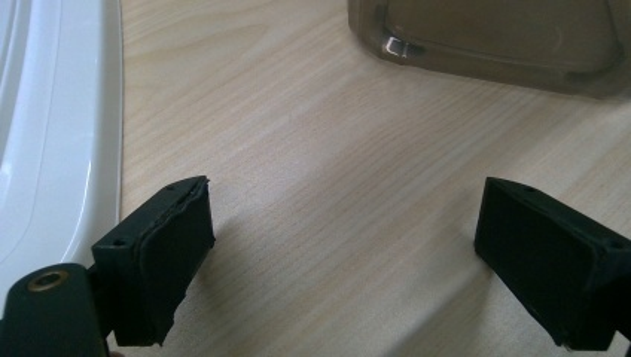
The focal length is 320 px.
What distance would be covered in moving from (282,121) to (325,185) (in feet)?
0.105

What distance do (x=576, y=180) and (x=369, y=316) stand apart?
0.295 feet

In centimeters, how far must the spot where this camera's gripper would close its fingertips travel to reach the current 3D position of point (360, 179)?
1.0

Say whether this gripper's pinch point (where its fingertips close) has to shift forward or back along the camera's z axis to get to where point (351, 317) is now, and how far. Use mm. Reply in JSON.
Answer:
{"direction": "back", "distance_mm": 18}

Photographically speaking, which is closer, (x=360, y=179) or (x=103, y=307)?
(x=103, y=307)

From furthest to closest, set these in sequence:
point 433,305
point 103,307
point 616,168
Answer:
point 616,168, point 433,305, point 103,307

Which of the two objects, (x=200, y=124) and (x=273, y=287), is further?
(x=200, y=124)

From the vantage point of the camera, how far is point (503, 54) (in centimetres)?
14.1

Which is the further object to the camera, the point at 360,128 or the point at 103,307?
the point at 360,128

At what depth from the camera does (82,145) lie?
4.74 inches

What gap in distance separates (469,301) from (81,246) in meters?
0.122

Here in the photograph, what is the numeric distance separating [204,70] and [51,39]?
70mm

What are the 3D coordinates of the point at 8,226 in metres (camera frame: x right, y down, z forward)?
(-0.102, 0.016, 0.106)

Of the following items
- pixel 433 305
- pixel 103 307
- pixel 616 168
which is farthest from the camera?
pixel 616 168

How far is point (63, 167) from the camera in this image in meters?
0.116

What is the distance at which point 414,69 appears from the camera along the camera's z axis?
13.9cm

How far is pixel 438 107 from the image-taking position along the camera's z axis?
0.424ft

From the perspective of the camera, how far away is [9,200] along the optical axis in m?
0.111

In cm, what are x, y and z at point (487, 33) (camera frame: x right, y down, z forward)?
(7.9, -6.7, 14.7)

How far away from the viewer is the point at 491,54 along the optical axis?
0.141 meters

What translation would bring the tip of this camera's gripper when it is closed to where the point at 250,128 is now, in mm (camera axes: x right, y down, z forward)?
(-35, -27, 11)

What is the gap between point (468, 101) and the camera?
0.131 metres

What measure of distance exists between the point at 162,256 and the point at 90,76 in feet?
0.344

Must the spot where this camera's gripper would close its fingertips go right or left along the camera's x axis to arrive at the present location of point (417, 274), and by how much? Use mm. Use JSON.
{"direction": "right", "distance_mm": 22}

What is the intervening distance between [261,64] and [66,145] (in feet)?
0.267

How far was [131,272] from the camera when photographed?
60 mm

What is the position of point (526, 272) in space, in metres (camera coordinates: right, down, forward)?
(0.050, 0.022, 0.076)
